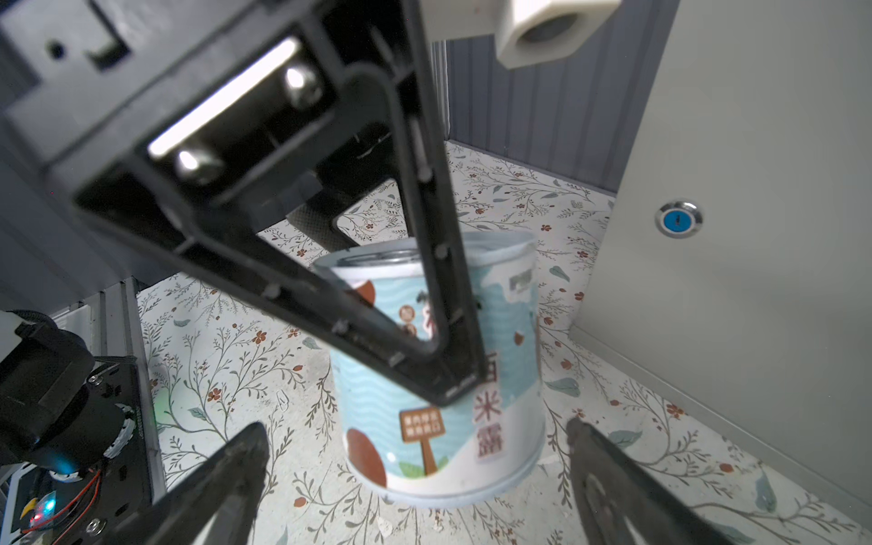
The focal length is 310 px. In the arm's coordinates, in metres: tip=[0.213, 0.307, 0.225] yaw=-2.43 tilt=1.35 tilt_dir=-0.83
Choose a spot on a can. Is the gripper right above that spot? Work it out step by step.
Can: at (434, 457)
Spot straight below the gripper: (416, 439)
Gap right in the image: about 0.006 m
Gap up in the image: about -0.009 m
Image right, in the arm's axes = (cos(yaw), sin(yaw)) = (cos(-2.43), sin(-2.43)) = (-0.757, -0.653)
Image up, in the arm's axes = (-sin(yaw), cos(yaw)) = (0.653, -0.757)
Move = gap right * image right + gap up * image up = 0.006 * (-0.757, -0.653) + (-0.009) * (0.653, -0.757) = (-0.010, 0.003) m
New position = tip + move = (0.213, 0.307) + (-0.010, 0.003) = (0.203, 0.310) m
Distance to move = sqrt((-0.010)^2 + 0.003^2) = 0.010 m
Lined up (within 0.02 m)? 0.010 < 0.02, so yes
